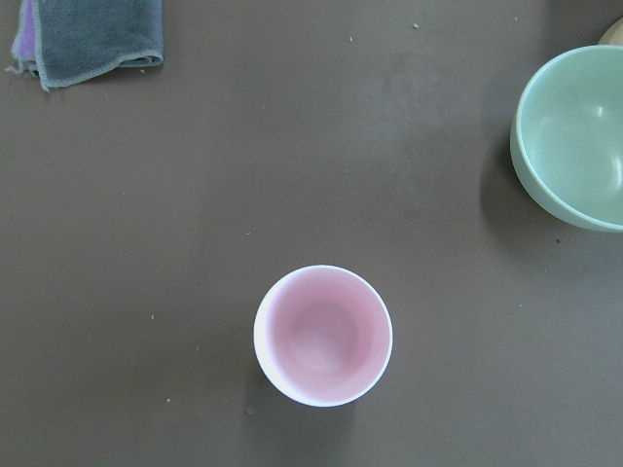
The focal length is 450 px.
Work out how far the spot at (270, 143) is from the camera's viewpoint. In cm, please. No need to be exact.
37 centimetres

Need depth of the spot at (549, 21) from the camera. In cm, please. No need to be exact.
38 centimetres

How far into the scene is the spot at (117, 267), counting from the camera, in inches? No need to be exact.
14 inches

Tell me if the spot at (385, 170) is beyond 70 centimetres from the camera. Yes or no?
No

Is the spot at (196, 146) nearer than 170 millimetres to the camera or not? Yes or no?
No

